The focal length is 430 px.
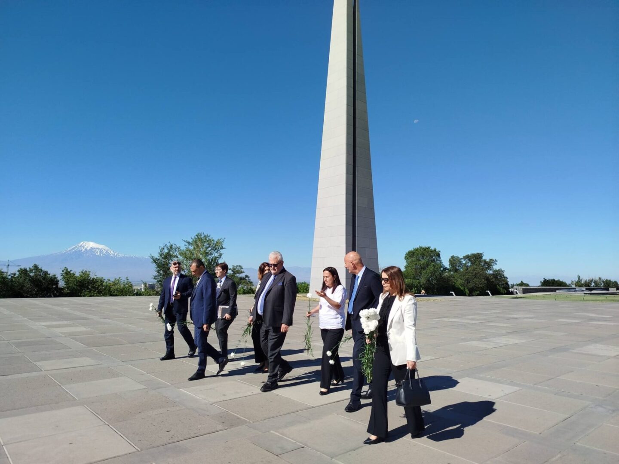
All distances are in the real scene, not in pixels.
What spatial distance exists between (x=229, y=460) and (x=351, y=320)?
2489mm

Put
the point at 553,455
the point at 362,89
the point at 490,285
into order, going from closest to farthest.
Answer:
the point at 553,455 → the point at 362,89 → the point at 490,285

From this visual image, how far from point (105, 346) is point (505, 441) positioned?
317 inches

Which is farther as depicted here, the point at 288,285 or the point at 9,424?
the point at 288,285

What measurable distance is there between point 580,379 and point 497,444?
359 cm

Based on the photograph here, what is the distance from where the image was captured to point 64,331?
11.5 m

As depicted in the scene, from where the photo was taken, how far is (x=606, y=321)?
51.1 ft

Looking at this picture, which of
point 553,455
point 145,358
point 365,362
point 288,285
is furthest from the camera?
point 145,358

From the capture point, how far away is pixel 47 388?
231 inches

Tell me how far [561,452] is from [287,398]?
307cm

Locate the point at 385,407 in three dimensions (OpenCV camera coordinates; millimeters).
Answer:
(724, 1677, 4082)

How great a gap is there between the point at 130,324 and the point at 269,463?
11.0m

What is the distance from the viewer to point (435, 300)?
29.1 metres

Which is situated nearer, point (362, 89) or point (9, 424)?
point (9, 424)

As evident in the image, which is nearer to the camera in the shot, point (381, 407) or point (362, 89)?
point (381, 407)

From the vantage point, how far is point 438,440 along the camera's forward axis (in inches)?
164

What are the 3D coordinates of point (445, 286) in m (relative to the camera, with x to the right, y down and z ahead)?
(18.42, 7.39, 58.06)

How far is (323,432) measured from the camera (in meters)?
4.33

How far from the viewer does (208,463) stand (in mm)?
3580

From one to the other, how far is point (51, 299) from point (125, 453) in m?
25.9

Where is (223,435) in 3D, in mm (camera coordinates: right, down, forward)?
(-846, 2004, 4219)

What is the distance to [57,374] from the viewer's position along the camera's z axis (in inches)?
263

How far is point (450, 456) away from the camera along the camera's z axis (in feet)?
12.4
